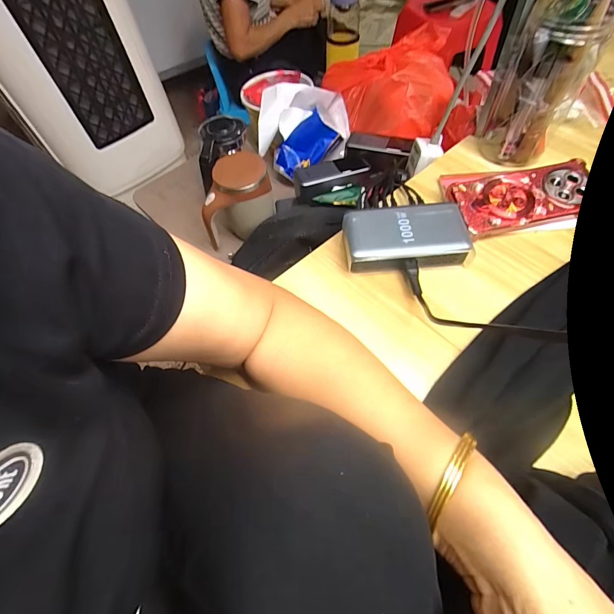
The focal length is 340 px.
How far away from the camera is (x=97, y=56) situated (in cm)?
81.3

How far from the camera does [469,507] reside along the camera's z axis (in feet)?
0.520

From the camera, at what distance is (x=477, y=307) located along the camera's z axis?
1.188ft

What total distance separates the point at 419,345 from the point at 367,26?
8.421 ft

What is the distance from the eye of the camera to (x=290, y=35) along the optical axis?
1.160m

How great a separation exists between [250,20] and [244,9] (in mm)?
39

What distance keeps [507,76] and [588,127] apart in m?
0.171

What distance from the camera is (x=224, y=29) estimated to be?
118.0 cm

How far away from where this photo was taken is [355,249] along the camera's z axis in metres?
0.372

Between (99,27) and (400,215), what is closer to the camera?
(400,215)

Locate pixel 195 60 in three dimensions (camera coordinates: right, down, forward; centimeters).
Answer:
(-50.6, -110.7, 160.1)

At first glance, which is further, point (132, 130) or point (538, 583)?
point (132, 130)

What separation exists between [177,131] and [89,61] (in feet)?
0.945

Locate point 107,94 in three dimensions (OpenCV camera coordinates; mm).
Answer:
(-491, -520, 864)

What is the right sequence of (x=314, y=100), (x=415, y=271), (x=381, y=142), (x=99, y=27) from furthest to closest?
1. (x=99, y=27)
2. (x=314, y=100)
3. (x=381, y=142)
4. (x=415, y=271)

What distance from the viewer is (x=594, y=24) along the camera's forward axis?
0.350 meters

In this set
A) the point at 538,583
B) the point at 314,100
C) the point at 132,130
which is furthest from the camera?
the point at 132,130

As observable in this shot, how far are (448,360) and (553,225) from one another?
8.65 inches

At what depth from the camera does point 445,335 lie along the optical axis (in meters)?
0.345

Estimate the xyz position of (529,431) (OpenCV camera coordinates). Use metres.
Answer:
(0.178, 0.101, 0.272)

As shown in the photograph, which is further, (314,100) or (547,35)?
(314,100)

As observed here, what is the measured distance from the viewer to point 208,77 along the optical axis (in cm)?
155.2

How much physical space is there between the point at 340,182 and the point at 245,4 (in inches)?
34.37
